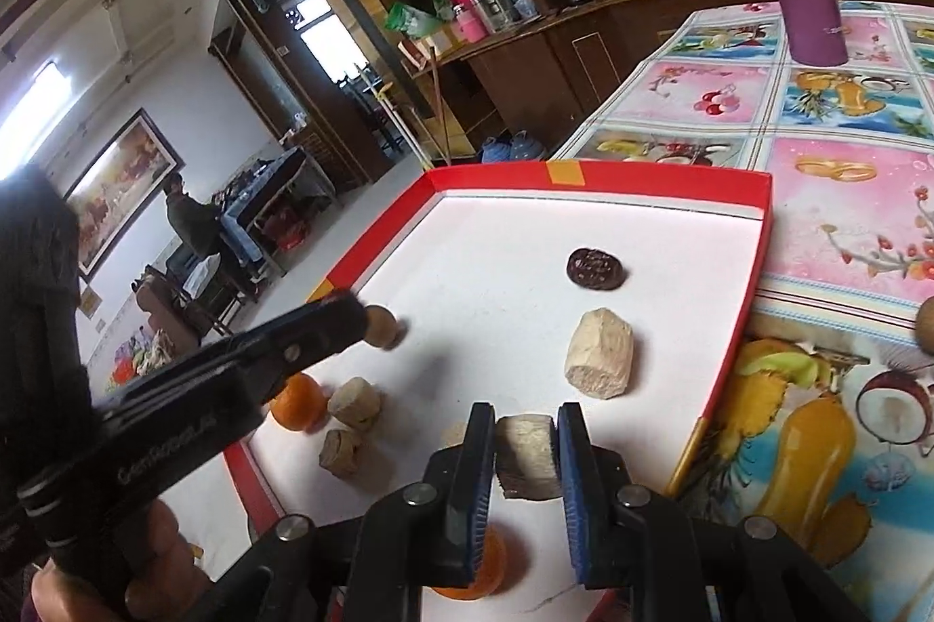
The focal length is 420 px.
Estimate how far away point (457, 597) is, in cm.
11.5
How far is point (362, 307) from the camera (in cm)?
16.0
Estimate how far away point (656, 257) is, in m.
0.20
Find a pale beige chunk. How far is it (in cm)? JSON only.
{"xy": [523, 455], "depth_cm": 11.7}
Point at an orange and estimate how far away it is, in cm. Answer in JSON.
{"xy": [296, 401], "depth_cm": 20.8}
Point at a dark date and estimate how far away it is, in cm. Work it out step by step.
Location: (596, 269)
Opposite edges: (567, 263), (626, 277)
Apparent span = √((626 − 567)² + (277 − 263)²) = 61 px
Real span ≈ 2.9 cm
Depth = focal length × real span / apparent span = 420 × 2.9 / 61 = 20.0 cm
